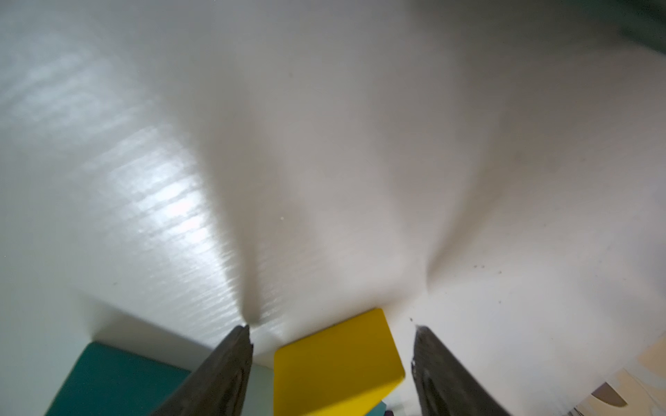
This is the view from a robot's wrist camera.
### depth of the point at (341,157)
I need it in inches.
about 2.6 in

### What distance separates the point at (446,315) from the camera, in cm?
about 13.3 cm

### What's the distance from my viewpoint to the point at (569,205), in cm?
about 9.7 cm

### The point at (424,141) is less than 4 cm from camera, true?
no

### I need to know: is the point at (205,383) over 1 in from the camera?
yes

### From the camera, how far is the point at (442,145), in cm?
about 6.9 cm

